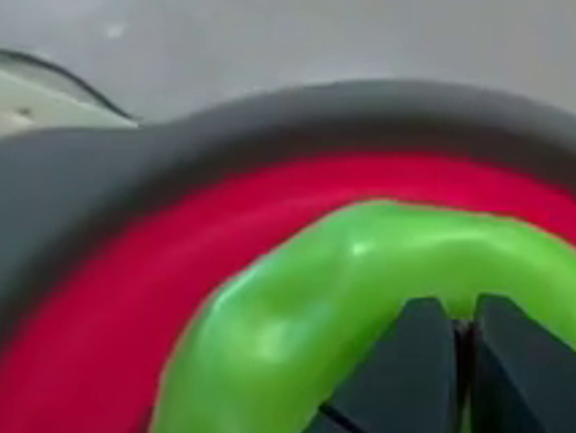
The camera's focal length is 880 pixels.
Which one is less deep in the scene, the green fruit at (344, 323) or the surface at (39, 101)? Reply in plain English. -> It's the green fruit at (344, 323).
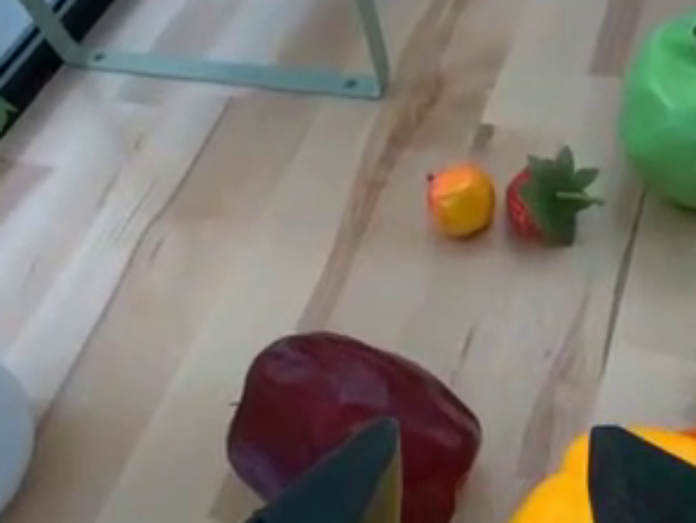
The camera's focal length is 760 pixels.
Which one is less deep in the scene, the surface at (643, 97) or the surface at (17, 29)? Reply in plain English. -> It's the surface at (643, 97).
